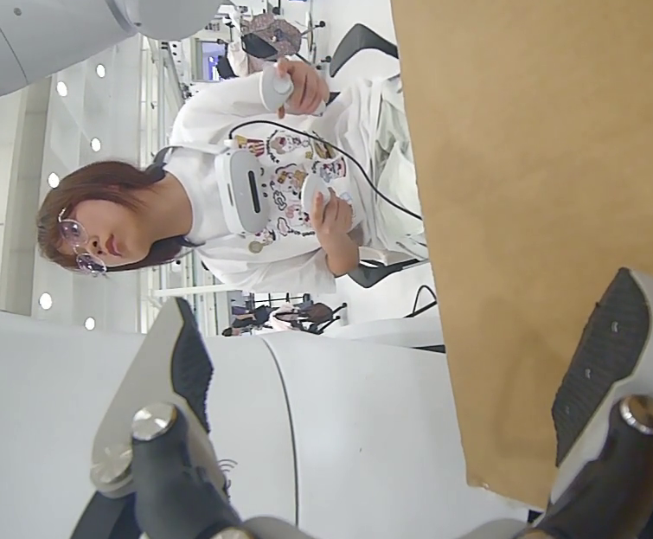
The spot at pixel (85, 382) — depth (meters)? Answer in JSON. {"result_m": 0.25}
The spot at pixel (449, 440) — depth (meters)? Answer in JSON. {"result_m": 0.27}
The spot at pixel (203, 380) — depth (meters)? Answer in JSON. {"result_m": 0.10}
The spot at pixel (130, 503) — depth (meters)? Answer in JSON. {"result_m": 0.08}
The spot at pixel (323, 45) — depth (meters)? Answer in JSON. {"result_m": 3.63}
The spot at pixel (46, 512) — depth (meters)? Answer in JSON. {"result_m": 0.21}
